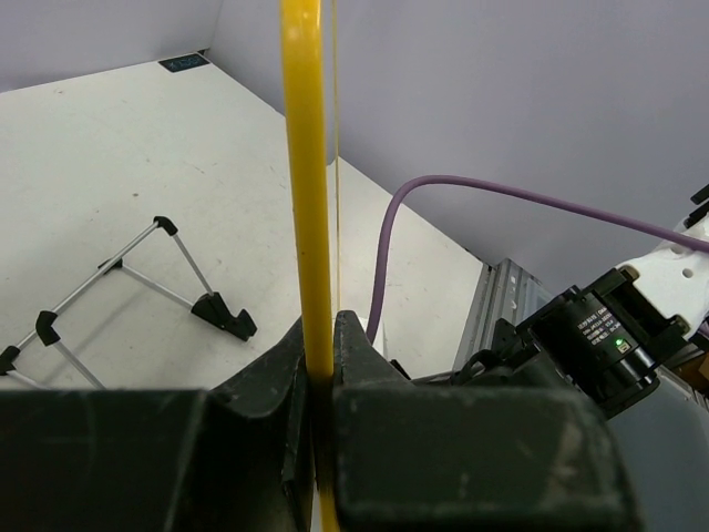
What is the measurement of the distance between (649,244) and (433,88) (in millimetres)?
481

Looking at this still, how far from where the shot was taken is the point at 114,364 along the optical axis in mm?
412

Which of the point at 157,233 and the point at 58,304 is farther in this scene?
the point at 157,233

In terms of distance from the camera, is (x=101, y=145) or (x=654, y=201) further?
(x=654, y=201)

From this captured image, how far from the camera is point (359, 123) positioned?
85.3cm

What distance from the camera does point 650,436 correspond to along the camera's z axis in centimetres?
76.0

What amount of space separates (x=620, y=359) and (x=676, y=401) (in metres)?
0.80

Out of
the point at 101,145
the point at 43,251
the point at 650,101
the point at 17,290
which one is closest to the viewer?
the point at 17,290

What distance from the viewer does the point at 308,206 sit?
0.07 metres

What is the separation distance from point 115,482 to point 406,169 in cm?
87.5

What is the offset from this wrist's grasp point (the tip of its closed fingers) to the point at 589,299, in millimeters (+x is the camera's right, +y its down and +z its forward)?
(176, 4, 153)

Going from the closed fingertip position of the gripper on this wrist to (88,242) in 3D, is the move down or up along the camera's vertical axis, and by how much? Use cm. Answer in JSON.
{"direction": "up", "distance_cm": 4.8}

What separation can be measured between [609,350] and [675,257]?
0.296 feet

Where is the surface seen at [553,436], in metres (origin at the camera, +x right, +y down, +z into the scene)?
(0.015, 0.012, 0.032)

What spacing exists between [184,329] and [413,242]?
0.45 metres

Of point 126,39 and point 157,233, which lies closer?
point 157,233

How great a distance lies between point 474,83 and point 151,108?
0.54 meters

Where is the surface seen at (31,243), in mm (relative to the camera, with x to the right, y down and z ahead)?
(-328, -28, 448)

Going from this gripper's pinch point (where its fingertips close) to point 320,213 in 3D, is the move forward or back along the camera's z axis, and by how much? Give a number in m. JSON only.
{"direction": "back", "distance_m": 0.073}

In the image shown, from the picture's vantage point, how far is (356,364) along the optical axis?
0.10 metres

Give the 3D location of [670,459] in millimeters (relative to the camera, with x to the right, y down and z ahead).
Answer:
(561, 327, 744)

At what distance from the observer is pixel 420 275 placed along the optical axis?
0.73m

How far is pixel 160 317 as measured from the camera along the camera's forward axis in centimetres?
46.4

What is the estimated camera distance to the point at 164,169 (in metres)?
0.61

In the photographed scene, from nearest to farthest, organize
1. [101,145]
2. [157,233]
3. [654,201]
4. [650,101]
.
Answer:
1. [157,233]
2. [101,145]
3. [650,101]
4. [654,201]

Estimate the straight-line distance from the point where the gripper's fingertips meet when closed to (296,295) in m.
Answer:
0.43

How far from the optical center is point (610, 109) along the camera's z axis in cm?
68.2
